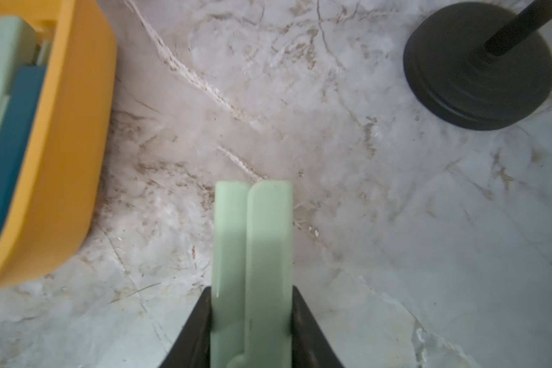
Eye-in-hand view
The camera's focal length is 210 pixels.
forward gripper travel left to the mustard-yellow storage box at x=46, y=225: 3.4 centimeters
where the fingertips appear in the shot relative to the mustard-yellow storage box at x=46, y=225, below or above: below
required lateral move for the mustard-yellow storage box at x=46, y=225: left
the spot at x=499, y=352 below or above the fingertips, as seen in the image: below
